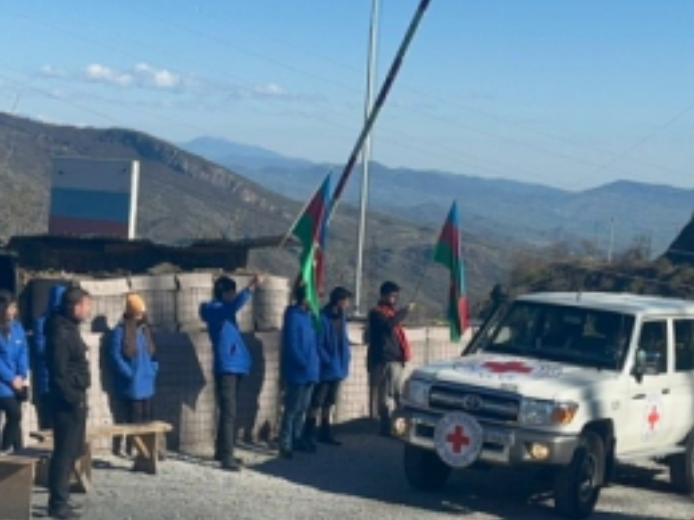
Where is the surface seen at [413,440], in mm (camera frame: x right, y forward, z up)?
(616, 12185, -1661)

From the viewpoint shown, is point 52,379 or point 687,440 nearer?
point 52,379

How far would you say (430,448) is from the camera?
12.1 m

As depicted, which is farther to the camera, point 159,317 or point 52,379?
point 159,317

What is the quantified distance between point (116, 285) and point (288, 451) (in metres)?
2.46

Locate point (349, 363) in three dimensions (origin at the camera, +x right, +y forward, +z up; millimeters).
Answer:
(31, 14857, -1155)

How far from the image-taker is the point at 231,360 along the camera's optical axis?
12.9m

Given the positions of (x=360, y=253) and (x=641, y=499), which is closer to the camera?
(x=641, y=499)

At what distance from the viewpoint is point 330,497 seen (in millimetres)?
12047

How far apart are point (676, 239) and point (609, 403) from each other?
57191 millimetres

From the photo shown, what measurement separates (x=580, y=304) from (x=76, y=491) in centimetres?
513

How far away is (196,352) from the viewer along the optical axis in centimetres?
1371

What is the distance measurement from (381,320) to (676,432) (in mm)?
3722

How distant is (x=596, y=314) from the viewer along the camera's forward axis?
12831mm

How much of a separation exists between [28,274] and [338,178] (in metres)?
3.91

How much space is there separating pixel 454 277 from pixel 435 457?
17.7 ft

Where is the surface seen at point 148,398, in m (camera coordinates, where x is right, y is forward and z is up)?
(-1.94, 13.03, -1.35)

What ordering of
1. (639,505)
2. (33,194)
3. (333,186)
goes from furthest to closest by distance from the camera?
(33,194)
(333,186)
(639,505)

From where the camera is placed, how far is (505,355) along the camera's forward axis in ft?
42.7

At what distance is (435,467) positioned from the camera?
1243 cm

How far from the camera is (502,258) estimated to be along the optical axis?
186 ft

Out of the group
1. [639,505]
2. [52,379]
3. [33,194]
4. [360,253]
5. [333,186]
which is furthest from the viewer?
[33,194]

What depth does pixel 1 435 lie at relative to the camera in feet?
38.5
